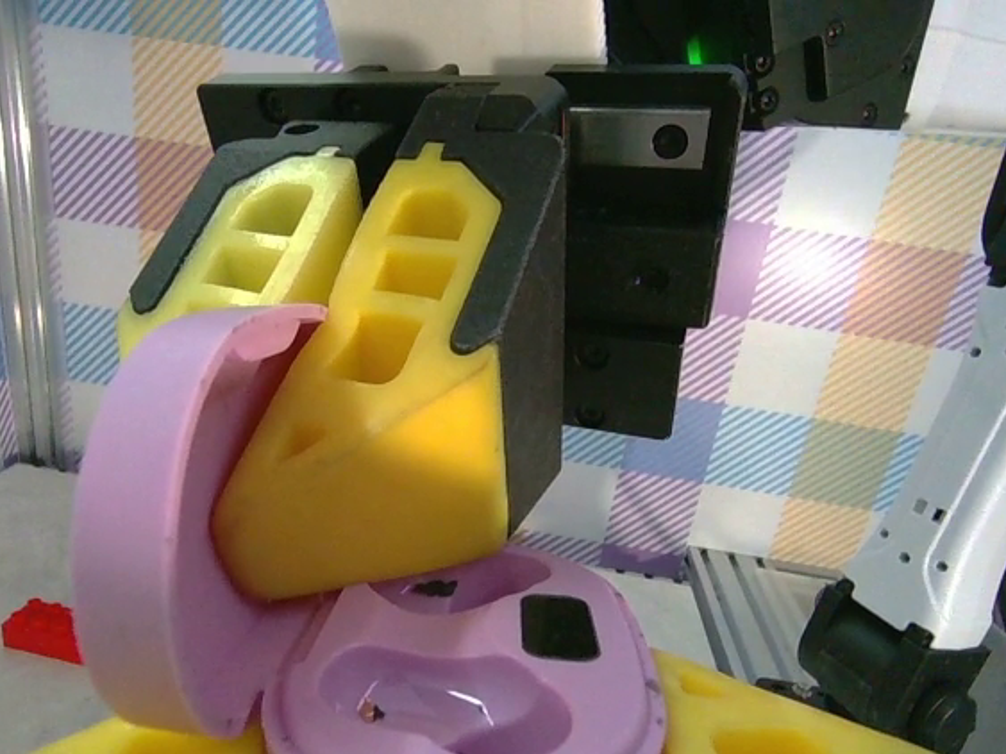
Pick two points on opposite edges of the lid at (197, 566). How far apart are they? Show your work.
True size ≈ 3.7 cm
Edges: (196, 731), (199, 313)
Size in pixels = sqrt((199 - 196)^2 + (731 - 313)^2) = 418 px
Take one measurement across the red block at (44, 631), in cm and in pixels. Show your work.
True size ≈ 3.6 cm
Edges: (39, 655), (51, 603)
Size in pixels = sqrt((51 - 39)^2 + (655 - 603)^2) = 53 px
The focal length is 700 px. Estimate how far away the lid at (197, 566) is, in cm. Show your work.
Depth = focal length * true size / size in pixels = 700 * 3.7 / 418 = 6.2 cm
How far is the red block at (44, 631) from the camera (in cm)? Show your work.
Depth = focal length * true size / size in pixels = 700 * 3.6 / 53 = 47.5 cm
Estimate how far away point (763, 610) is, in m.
0.661
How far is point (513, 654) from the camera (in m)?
0.072
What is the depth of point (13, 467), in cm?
72.8
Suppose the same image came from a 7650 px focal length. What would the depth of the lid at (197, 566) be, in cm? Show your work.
Depth = focal length * true size / size in pixels = 7650 * 3.7 / 418 = 67.7 cm
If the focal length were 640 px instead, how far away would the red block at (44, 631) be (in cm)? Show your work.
Depth = focal length * true size / size in pixels = 640 * 3.6 / 53 = 43.5 cm
